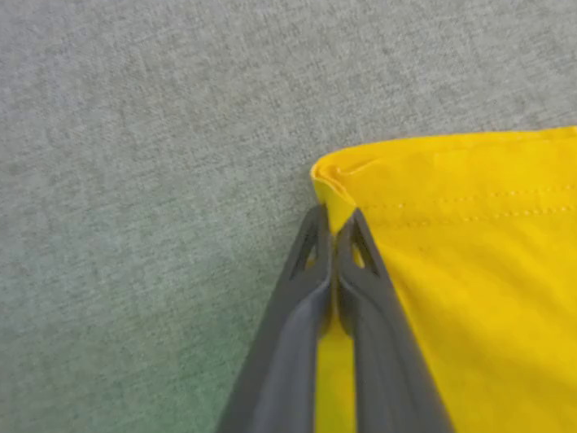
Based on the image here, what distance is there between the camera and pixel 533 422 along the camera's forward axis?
10.1 centimetres

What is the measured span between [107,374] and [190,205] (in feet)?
0.154

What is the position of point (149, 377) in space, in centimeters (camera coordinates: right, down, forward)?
(-3.4, 4.0, 10.3)

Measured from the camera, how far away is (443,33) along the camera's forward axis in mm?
98

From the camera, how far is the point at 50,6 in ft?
0.354

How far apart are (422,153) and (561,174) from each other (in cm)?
4.0

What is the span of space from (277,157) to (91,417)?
0.262 feet

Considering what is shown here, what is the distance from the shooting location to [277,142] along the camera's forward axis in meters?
0.101

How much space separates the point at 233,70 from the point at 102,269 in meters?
0.060

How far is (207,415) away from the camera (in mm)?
102

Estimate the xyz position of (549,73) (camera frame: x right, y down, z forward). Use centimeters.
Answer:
(6.7, -3.7, 9.5)

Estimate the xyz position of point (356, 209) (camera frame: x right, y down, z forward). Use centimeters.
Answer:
(1.7, -0.2, 9.9)

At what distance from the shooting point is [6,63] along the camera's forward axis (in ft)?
0.354

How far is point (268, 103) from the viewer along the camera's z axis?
0.332 ft

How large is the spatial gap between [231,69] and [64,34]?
47mm

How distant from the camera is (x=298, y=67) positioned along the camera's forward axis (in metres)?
0.101

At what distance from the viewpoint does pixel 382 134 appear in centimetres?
9.9

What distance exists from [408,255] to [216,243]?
0.050 m
